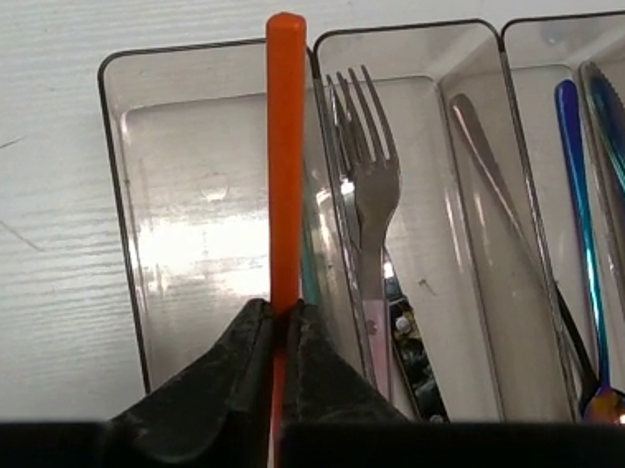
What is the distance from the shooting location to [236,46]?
0.787 ft

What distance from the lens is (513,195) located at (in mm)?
306

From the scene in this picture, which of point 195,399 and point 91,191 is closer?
point 195,399

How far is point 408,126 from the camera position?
12.41 inches

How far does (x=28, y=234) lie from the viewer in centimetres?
27.2

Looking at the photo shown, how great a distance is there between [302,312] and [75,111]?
19.5 centimetres

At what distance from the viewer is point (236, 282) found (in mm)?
288

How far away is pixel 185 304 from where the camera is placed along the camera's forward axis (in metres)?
0.282

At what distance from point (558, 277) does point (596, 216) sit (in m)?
0.039

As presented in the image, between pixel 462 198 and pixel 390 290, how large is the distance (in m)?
0.062

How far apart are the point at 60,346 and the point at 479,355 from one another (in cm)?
19.0

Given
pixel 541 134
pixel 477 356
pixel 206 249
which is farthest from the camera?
pixel 541 134

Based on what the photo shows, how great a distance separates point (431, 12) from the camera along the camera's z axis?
1.067 ft

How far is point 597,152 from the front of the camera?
335 millimetres

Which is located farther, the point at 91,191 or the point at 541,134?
the point at 541,134

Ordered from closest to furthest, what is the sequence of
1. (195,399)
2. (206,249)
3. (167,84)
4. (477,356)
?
1. (195,399)
2. (167,84)
3. (206,249)
4. (477,356)

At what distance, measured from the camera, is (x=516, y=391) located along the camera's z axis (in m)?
0.304

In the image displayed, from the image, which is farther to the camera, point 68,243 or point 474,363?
point 474,363

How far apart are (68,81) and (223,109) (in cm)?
6.9

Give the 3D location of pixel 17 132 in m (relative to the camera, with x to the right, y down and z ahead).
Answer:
(-0.127, -0.044, 0.277)

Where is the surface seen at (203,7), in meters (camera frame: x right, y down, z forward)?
(-0.050, -0.105, 0.301)

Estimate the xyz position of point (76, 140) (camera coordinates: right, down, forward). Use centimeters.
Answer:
(-10.3, -4.1, 28.1)

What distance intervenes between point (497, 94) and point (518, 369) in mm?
128
